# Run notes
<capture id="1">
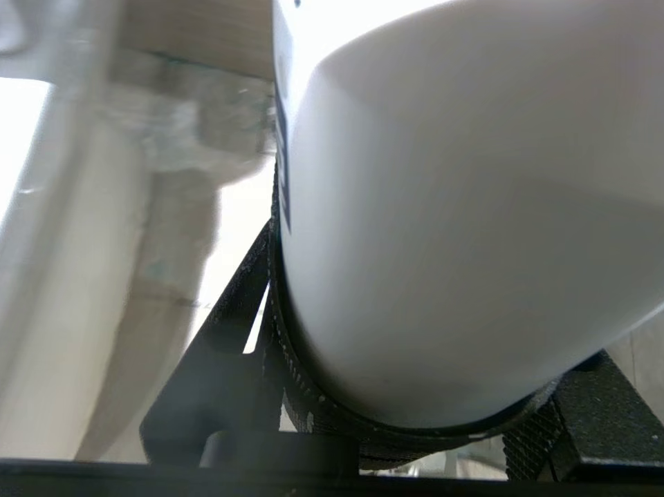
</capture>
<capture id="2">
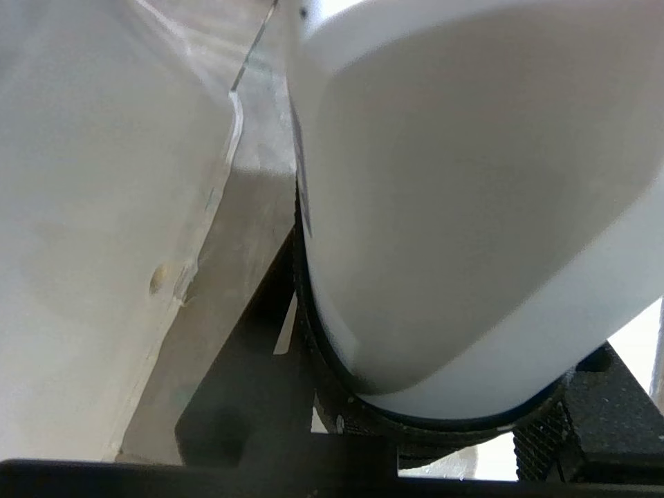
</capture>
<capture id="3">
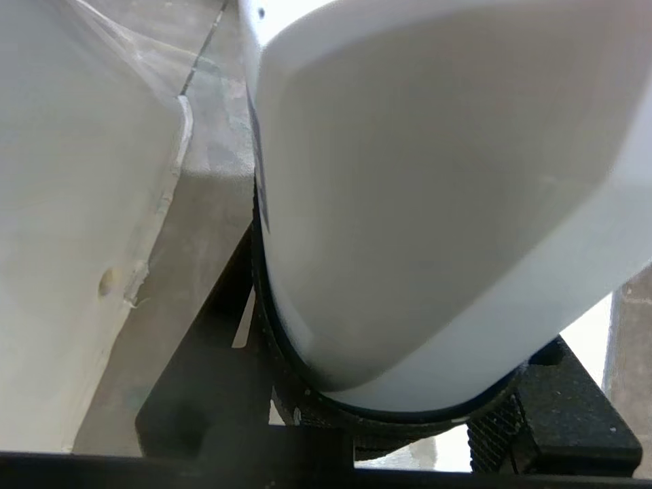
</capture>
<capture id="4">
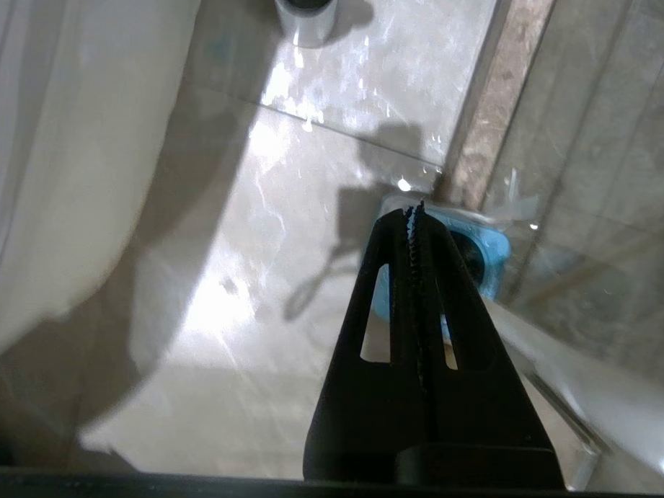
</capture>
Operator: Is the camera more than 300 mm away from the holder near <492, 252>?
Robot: yes
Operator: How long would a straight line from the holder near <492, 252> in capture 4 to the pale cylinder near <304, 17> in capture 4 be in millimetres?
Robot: 278
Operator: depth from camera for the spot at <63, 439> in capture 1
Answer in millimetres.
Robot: 495
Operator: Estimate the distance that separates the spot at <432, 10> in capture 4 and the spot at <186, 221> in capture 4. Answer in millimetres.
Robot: 361
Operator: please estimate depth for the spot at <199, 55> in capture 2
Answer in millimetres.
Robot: 308
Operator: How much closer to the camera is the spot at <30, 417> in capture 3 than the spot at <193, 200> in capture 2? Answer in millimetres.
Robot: 59
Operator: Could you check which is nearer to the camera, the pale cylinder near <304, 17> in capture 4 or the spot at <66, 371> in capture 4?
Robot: pale cylinder near <304, 17> in capture 4
